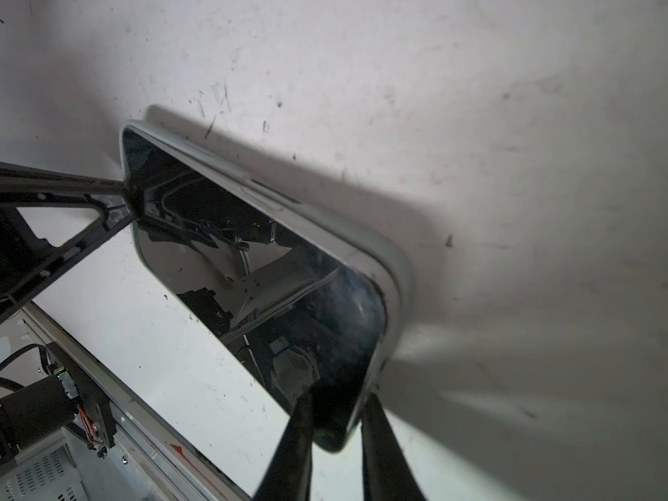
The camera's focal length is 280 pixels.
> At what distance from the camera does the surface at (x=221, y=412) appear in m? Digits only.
0.174
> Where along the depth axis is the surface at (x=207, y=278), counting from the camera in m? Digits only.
0.123
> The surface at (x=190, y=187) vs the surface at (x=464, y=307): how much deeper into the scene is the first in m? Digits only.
0.036
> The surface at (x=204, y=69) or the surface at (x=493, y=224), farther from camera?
surface at (x=204, y=69)
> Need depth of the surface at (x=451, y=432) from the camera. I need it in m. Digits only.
0.087
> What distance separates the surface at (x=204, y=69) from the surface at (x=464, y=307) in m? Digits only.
0.115
